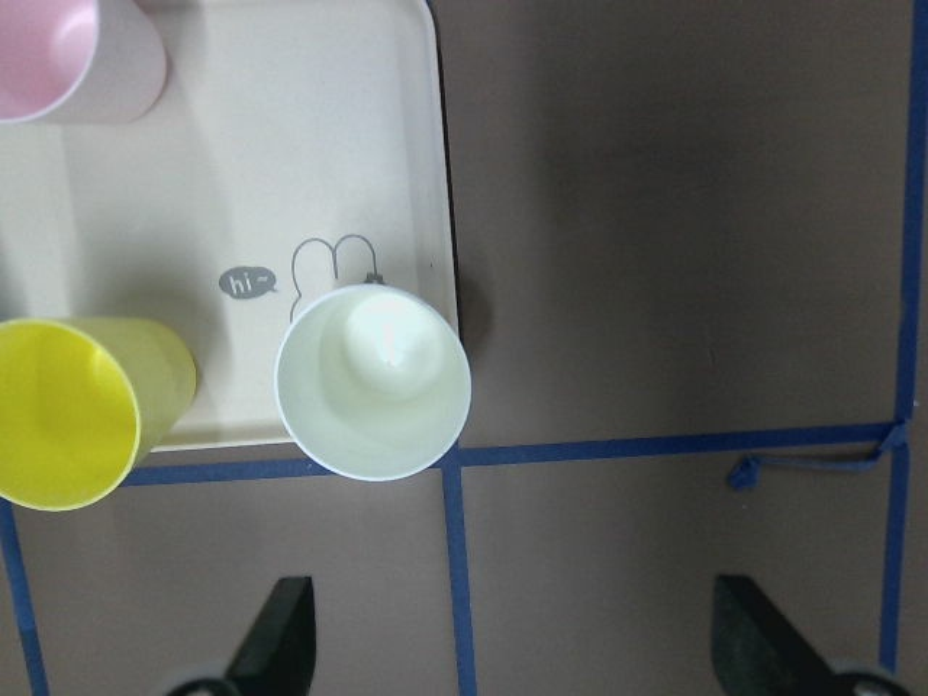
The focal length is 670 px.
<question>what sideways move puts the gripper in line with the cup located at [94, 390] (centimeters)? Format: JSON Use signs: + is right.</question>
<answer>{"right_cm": -19.0}</answer>
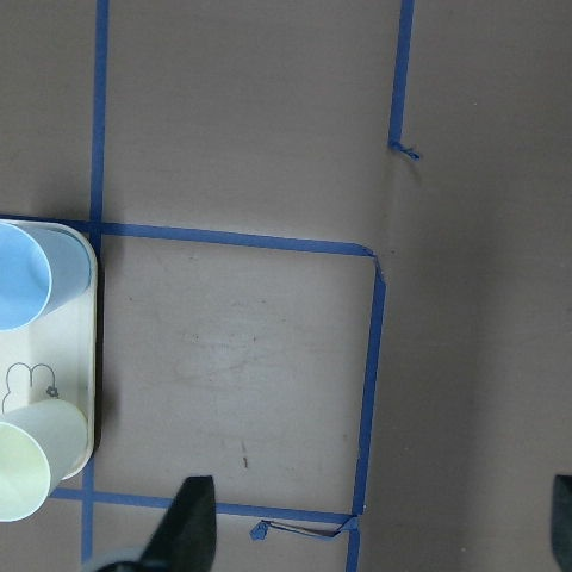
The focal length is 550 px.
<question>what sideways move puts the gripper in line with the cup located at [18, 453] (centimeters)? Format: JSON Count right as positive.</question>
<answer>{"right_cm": -29.2}</answer>
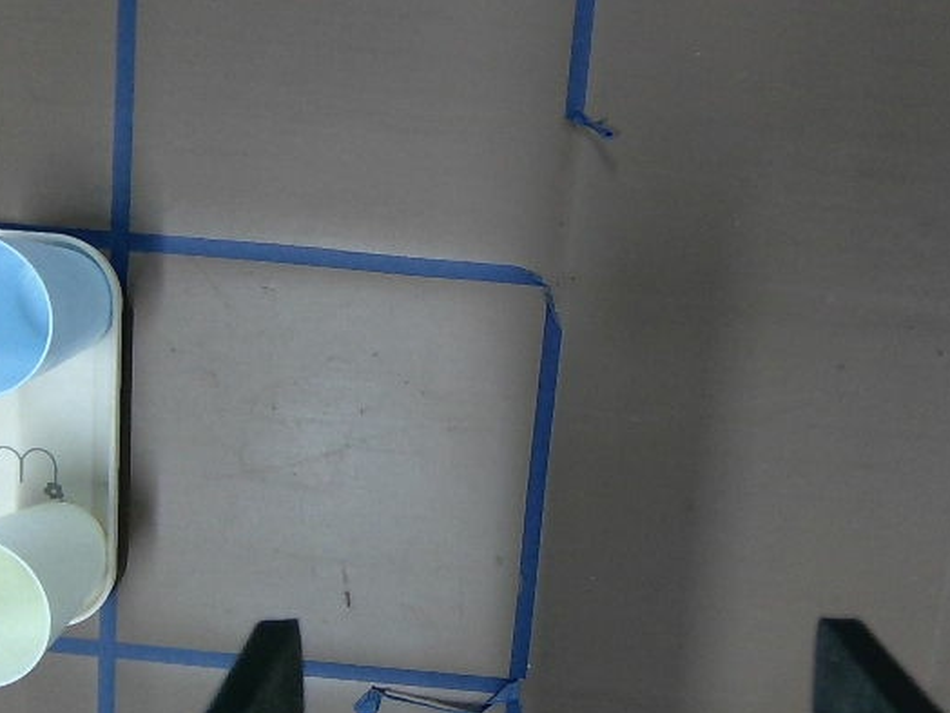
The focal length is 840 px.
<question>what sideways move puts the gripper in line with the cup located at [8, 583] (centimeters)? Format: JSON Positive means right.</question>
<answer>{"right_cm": -28.9}</answer>
